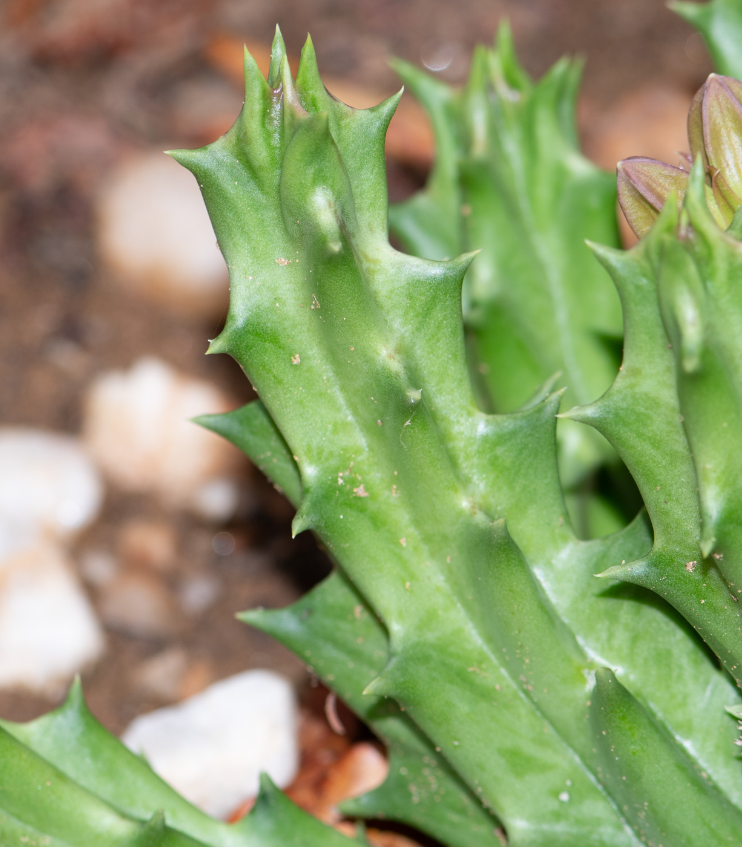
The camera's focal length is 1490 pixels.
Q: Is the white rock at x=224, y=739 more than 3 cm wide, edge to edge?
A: No.
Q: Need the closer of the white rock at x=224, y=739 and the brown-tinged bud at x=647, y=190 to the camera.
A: The brown-tinged bud.
